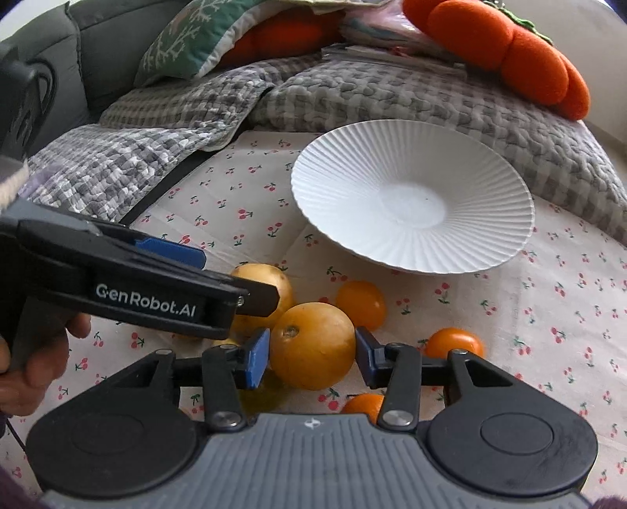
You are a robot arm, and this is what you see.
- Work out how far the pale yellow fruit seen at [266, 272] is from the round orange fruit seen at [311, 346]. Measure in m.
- 0.075 meters
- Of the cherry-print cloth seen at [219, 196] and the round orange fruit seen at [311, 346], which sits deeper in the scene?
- the cherry-print cloth
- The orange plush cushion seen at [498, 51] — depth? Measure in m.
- 0.247 meters
